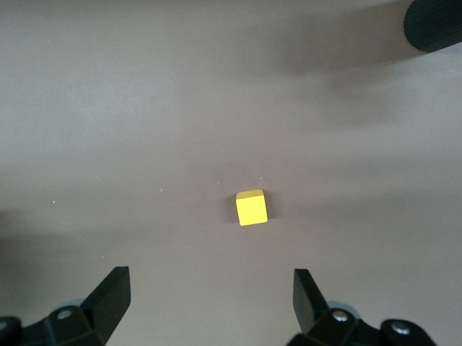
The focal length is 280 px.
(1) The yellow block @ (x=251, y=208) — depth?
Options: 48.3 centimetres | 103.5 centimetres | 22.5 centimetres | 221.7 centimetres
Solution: 48.3 centimetres
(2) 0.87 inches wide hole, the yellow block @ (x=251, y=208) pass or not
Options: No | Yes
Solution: No
